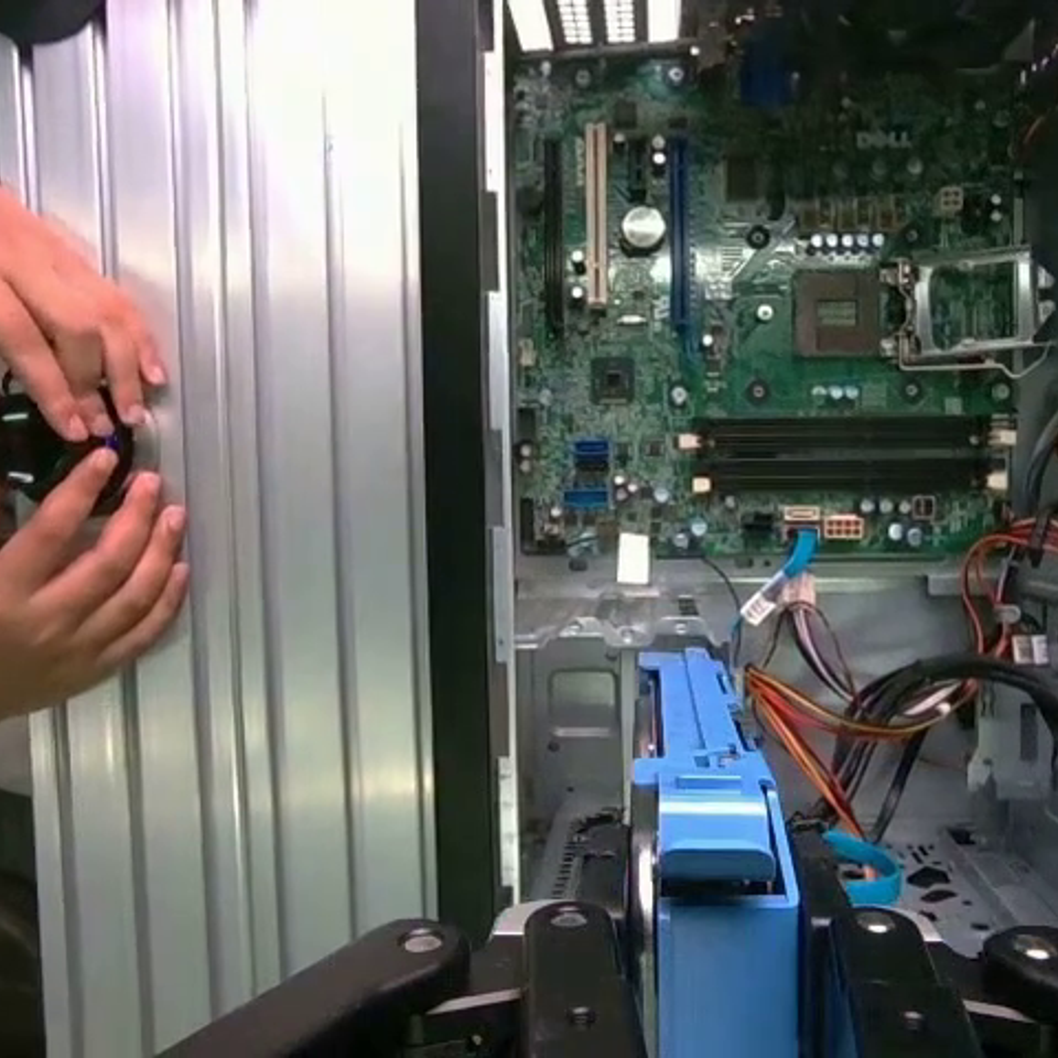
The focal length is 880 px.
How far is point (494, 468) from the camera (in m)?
0.283
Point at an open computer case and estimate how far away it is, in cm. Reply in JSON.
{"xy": [461, 441], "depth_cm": 27.8}
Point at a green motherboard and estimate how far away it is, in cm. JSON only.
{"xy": [768, 289], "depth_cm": 42.6}
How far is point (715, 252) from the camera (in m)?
0.426
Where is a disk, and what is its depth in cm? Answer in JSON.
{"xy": [713, 871], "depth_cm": 12.7}
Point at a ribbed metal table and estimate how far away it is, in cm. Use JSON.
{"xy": [263, 664], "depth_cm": 45.9}
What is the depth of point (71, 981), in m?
0.468
